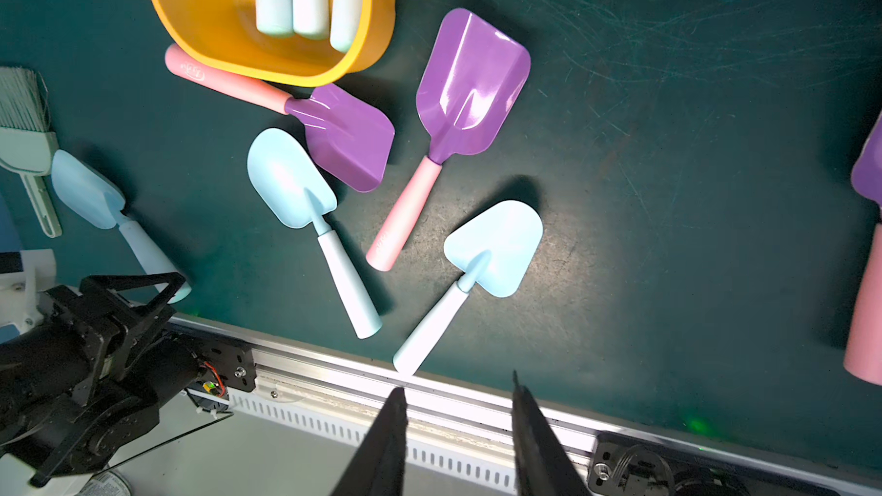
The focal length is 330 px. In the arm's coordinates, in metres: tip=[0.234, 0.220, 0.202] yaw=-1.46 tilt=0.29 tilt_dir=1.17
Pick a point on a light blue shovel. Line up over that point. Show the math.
Light blue shovel: at (492, 246)
Spot straight below the gripper: (510, 221)
Offset right in the picture ≈ -0.014 m
Offset up in the picture ≈ -0.023 m
Picture right, in the arm's axes = (cos(yaw), sin(yaw)) = (cos(-1.46), sin(-1.46)) = (0.111, -0.994)
Picture up, in the arm's axes = (-sin(yaw), cos(yaw)) = (0.994, 0.111)
Move = offset right · picture right + offset up · picture up = -0.014 · (0.111, -0.994) + (-0.023) · (0.994, 0.111) = (-0.024, 0.011) m
New position = tip + move = (0.234, 0.220) + (-0.024, 0.011) = (0.210, 0.231) m
Length of the move = √((-0.024)² + 0.011²) = 0.026 m
Lined up before the move (within 0.02 m)? 0.026 ≥ 0.02, so no
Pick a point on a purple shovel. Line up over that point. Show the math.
Purple shovel: at (349, 132)
Spot straight below the gripper: (510, 221)
Offset right in the picture ≈ -0.135 m
Offset up in the picture ≈ 0.060 m
Picture right, in the arm's axes = (cos(yaw), sin(yaw)) = (cos(-1.46), sin(-1.46)) = (0.111, -0.994)
Picture up, in the arm's axes = (-sin(yaw), cos(yaw)) = (0.994, 0.111)
Move = offset right · picture right + offset up · picture up = -0.135 · (0.111, -0.994) + 0.060 · (0.994, 0.111) = (0.045, 0.141) m
New position = tip + move = (0.234, 0.220) + (0.045, 0.141) = (0.279, 0.361) m
Length of the move = √(0.045² + 0.141²) = 0.148 m
Lined up before the move (within 0.02 m)? 0.148 ≥ 0.02, so no
